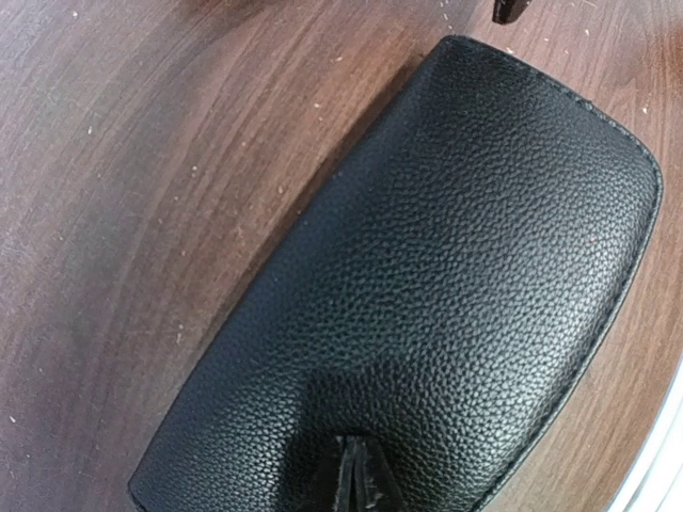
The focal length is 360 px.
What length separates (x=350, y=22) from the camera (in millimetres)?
142

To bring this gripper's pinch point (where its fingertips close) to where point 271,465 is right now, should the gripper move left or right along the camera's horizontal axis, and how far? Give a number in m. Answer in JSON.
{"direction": "left", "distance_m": 0.024}

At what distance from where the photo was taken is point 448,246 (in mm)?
97

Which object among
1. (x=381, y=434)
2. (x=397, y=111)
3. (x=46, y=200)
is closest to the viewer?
(x=381, y=434)

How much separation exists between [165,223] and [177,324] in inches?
1.62

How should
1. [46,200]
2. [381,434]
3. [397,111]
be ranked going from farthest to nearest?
1. [46,200]
2. [397,111]
3. [381,434]

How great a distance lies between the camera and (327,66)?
0.140m

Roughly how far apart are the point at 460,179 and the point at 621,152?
6.1cm

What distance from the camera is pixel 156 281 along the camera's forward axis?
130 mm

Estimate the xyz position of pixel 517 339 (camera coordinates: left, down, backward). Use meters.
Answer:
(-0.046, 0.020, -0.091)

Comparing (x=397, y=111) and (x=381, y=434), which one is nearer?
(x=381, y=434)

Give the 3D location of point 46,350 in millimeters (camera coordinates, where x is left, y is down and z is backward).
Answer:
(145, 40, -126)

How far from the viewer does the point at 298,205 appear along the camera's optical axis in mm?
133

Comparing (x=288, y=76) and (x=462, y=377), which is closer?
(x=462, y=377)

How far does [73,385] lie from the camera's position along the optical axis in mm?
125

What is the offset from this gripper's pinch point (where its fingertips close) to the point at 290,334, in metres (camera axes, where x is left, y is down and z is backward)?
(0.018, -0.034, -0.004)

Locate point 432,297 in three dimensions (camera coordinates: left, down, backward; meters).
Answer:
(-0.022, 0.008, -0.095)

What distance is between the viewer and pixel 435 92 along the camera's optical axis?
0.354ft

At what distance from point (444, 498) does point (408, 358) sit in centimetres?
4.4

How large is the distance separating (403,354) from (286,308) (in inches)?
1.37

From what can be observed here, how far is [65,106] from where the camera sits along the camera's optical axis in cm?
13.9

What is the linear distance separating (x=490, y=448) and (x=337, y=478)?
0.147 ft

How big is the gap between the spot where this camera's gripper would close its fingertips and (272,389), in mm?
30

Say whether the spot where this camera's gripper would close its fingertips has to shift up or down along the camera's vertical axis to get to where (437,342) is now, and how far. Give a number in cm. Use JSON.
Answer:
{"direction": "up", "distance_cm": 3.3}

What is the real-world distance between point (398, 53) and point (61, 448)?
9.74 inches

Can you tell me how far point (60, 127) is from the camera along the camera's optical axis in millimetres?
137

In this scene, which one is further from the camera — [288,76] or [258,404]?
[288,76]
